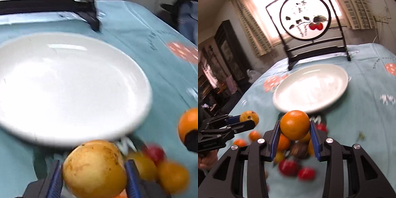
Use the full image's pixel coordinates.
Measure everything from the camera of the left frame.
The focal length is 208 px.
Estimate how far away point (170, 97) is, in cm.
35.2
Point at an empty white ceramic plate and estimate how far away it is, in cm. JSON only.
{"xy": [64, 86], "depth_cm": 31.2}
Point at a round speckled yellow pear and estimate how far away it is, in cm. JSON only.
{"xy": [94, 172], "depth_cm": 10.4}
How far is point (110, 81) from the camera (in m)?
0.341
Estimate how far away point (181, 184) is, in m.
0.206
